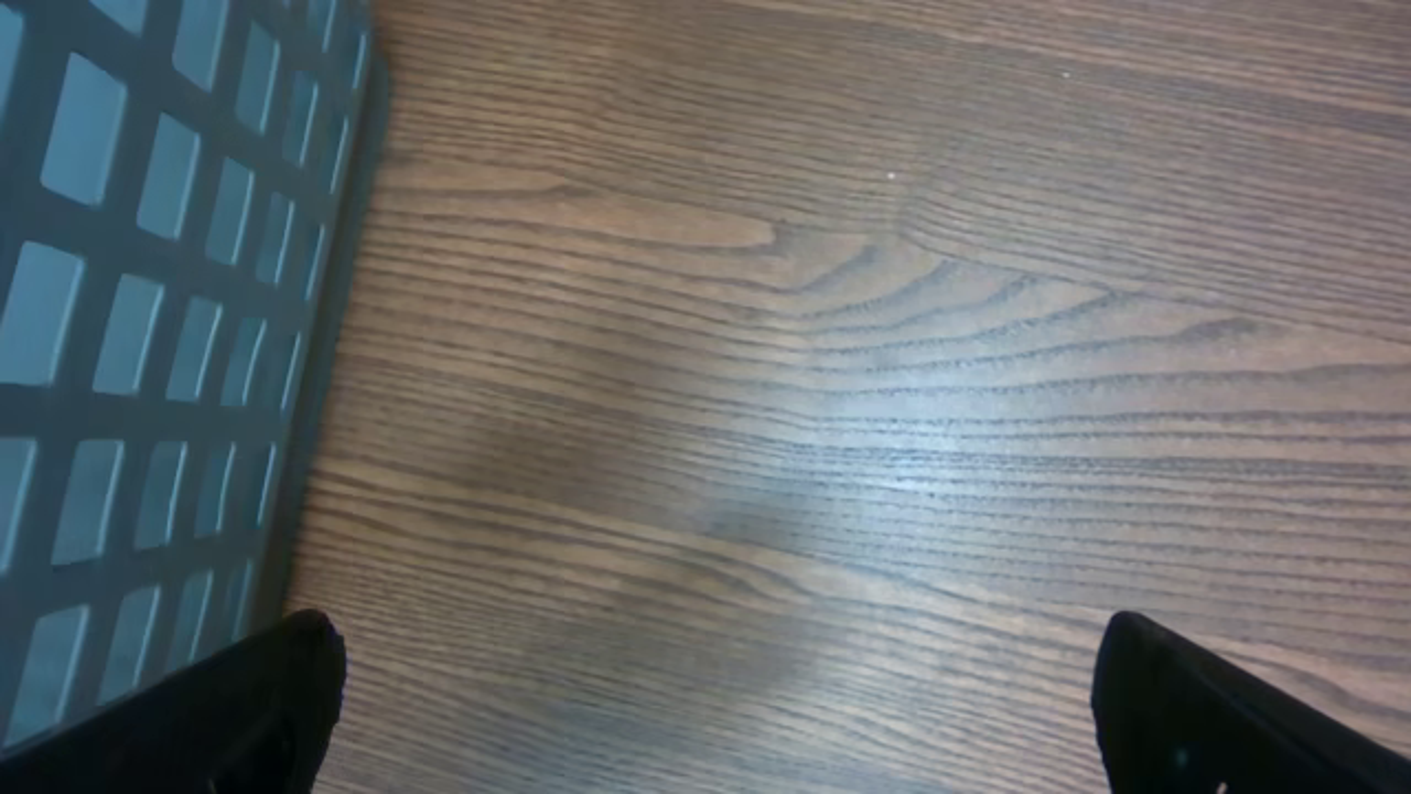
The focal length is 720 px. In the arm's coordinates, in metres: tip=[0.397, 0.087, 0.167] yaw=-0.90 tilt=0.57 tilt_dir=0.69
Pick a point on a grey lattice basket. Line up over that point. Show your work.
Grey lattice basket: at (192, 109)
Where the gripper would land: (713, 544)
Offset right in the picture ~ -0.120 m
Offset up in the picture ~ 0.107 m
Picture right, in the arm's axes = (cos(yaw), sin(yaw)) = (cos(-0.90), sin(-0.90)) = (0.622, -0.783)
Picture up, in the arm's axes = (-sin(yaw), cos(yaw)) = (0.783, 0.622)
Move = offset right * picture right + offset up * picture up = -0.120 * (0.622, -0.783) + 0.107 * (0.783, 0.622) = (0.009, 0.161) m
Target = tip + move = (0.397, 0.087) + (0.009, 0.161) = (0.406, 0.248) m
Distance to move = sqrt(0.009**2 + 0.161**2) = 0.161 m
Lined up before the move (within 0.02 m)? 0.161 >= 0.02, so no
